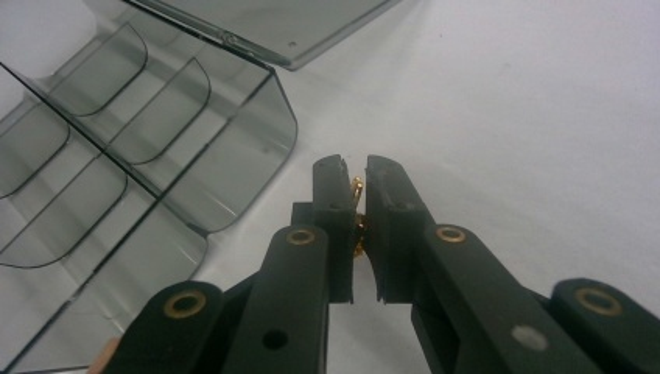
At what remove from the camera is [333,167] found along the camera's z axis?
0.10 metres

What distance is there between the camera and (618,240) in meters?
0.12

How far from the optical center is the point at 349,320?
122 mm

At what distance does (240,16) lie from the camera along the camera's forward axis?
20.5 centimetres

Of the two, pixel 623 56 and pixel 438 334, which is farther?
pixel 623 56

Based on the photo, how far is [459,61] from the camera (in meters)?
0.16

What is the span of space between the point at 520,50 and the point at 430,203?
8.8 centimetres

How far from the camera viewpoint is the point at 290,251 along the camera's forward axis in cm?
6.8

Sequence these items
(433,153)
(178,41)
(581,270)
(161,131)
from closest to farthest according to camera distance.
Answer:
(581,270) < (433,153) < (161,131) < (178,41)

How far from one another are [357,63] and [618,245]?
13.2 centimetres

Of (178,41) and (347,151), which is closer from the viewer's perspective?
(347,151)

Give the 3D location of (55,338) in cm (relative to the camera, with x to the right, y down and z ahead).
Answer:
(-11.4, 6.3, 13.9)

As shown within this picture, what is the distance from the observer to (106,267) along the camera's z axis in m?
0.15

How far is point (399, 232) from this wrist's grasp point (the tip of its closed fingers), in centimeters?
3.7

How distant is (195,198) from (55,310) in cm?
7.5

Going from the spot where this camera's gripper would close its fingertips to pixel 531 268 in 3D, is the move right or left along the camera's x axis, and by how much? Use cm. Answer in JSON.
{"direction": "right", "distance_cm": 6.2}

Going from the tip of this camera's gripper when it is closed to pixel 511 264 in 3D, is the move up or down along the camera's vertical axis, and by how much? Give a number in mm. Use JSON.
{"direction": "down", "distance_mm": 21}

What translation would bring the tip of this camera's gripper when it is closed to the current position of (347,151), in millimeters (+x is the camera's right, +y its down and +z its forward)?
(-1, -22, 39)

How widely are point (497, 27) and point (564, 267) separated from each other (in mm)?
116

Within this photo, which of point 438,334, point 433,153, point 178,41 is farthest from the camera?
point 178,41

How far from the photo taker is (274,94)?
0.567 ft

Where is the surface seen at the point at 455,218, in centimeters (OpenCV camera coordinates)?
(4.8, 1.2, 13.0)

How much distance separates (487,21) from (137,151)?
189mm

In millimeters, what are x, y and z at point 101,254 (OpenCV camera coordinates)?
(-102, 31, 151)

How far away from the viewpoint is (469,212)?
130mm

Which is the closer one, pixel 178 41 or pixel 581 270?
pixel 581 270
